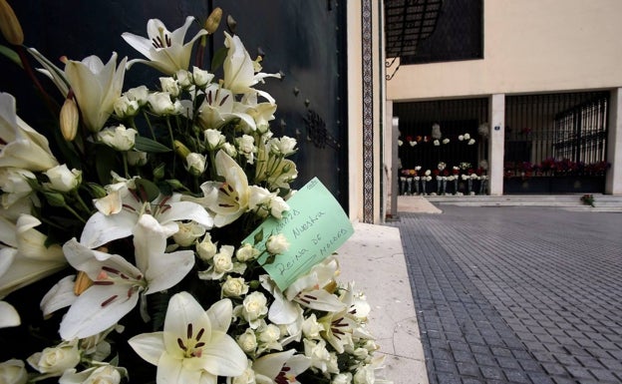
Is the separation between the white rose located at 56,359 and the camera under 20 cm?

No.

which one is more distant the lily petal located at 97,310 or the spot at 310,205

The spot at 310,205, by depth.

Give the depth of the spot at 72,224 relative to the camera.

Approximately 48.2 cm.

